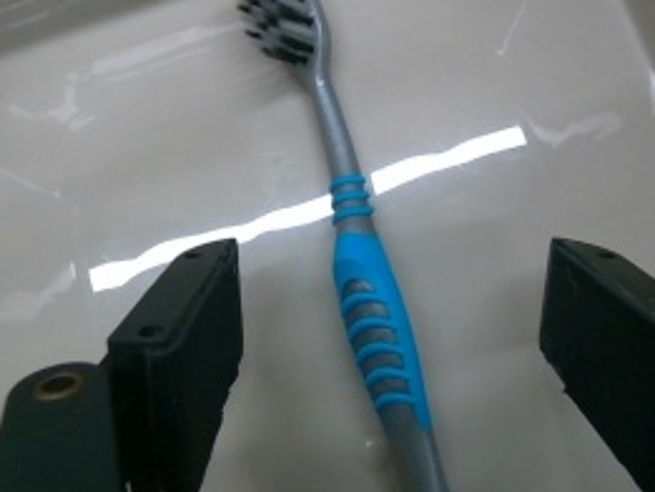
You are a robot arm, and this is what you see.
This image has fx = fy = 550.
Looking at the picture, what's the actual width of the blue grip? Answer: About 12 millimeters across.
Actual length of the blue grip, please. Answer: It comes to about 34 millimeters.
